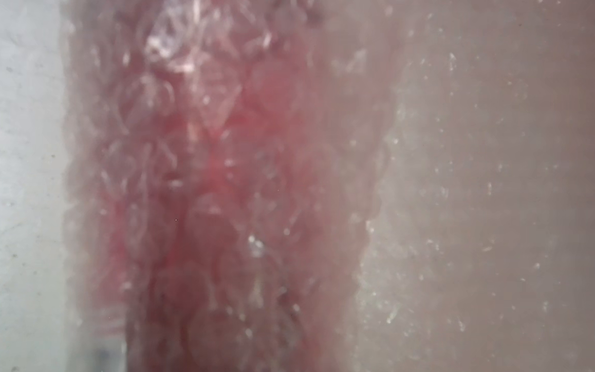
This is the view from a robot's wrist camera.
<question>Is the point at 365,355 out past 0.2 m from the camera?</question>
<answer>No.</answer>
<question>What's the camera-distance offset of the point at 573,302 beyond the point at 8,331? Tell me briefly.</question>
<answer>Looks like 0.116 m.</answer>
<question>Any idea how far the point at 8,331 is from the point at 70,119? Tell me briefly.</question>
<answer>~0.059 m</answer>
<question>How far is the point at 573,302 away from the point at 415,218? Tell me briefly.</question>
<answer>About 0.098 m, straight-line.</answer>
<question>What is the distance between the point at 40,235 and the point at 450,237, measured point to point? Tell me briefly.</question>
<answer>I'd say 0.151 m.</answer>
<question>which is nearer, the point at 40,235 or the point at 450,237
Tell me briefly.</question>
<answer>Should be the point at 40,235.</answer>
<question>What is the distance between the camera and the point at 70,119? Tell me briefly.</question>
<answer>It's roughly 0.087 m from the lens.</answer>
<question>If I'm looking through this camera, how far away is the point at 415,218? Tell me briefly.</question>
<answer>0.150 m, roughly.</answer>
